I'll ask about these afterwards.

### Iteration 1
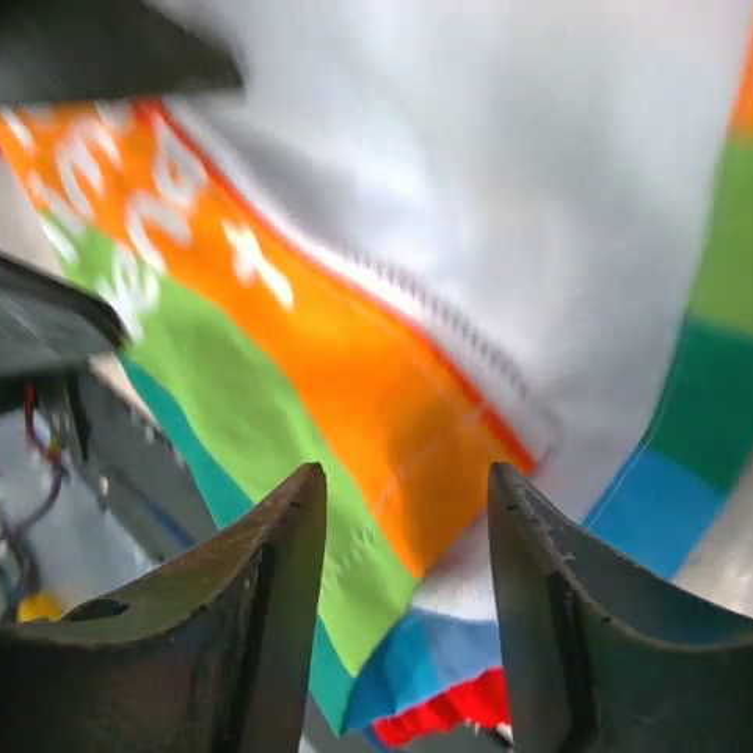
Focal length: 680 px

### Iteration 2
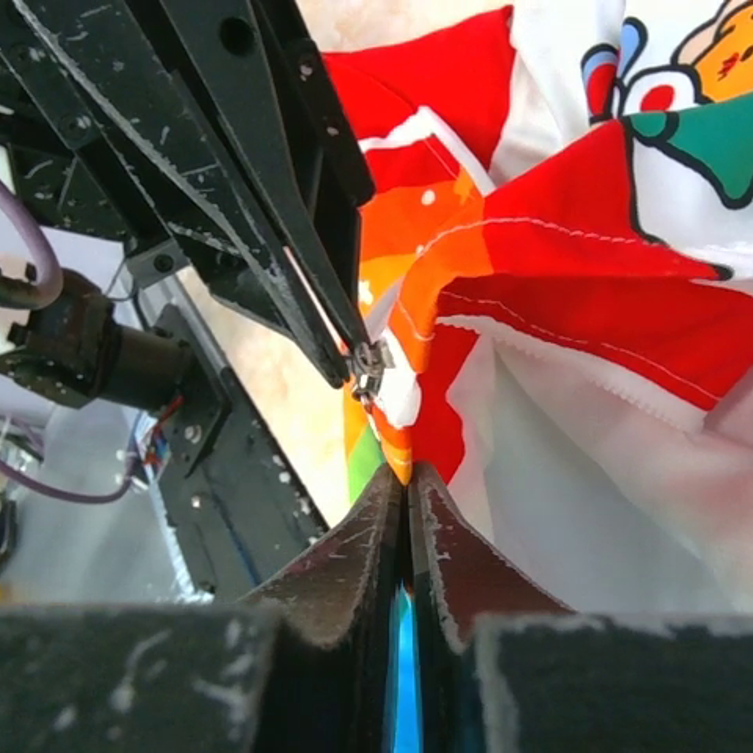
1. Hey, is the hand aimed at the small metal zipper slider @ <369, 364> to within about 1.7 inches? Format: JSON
{"result": true}
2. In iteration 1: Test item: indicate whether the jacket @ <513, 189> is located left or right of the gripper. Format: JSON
{"result": "right"}
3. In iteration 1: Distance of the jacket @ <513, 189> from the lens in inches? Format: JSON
{"result_in": 5.3}
